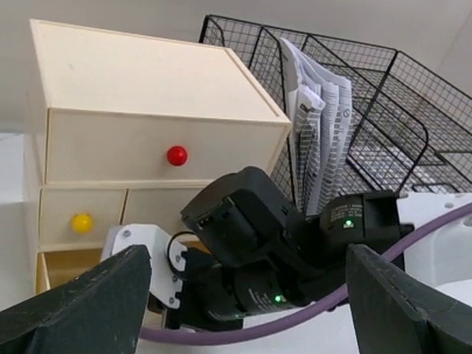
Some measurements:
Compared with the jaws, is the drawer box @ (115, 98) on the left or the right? Left
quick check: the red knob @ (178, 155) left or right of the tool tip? Left
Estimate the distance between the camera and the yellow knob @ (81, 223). 42.8 cm
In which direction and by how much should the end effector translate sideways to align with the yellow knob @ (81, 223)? Left: 16.4 cm
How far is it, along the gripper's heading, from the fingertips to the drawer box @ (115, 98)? 23.3 cm
